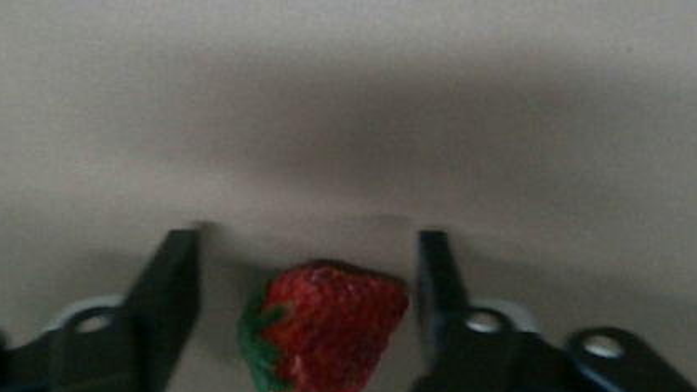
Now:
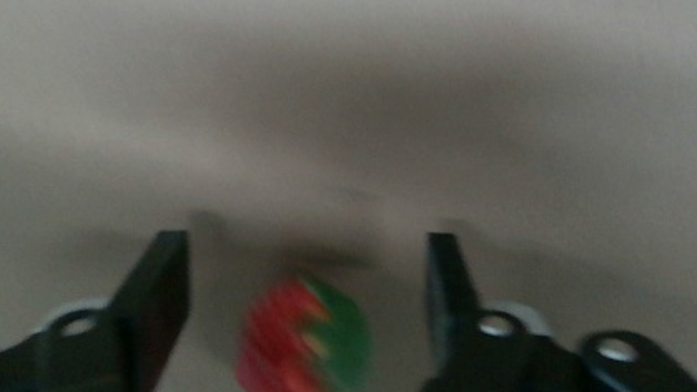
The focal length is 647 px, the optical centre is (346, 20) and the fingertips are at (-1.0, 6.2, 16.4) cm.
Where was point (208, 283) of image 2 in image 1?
[220, 295]
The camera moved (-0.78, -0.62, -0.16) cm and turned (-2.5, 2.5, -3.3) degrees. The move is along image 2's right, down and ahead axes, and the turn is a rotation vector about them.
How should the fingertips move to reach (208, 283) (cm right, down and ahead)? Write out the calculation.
Match in image 1: (220, 295)
Lens distortion: small
Corrected for the turn = (220, 295) rotated by (2.5, -2.5, 3.3) degrees = (178, 256)
Disparity in x = 178 - 208 = -30 px
Pixels from centre = 178 - 346 = -168 px
Depth = (focal length * move right - pixels from centre * move ahead) / disparity = (647 * (-0.78) - (-168) * (-0.16)) / (-30) = (-504.66 - 26.88) / (-30) = -531.54 / (-30) = 17.7 cm
Right of the camera = (x - centre x) * depth / focal length = (208 - 346) * 17.7 / 647 = -3.8 cm
Down from the camera = (y - centre y) * depth / focal length = (283 - 20) * 17.7 / 647 = 7.2 cm
From the fingertips = (right, down, depth) - fingertips = (-3.8, 7.2, 17.7) - (-1.0, 6.2, 16.4) = (-2.8, 1.0, 1.3) cm
Between the fingers? maybe
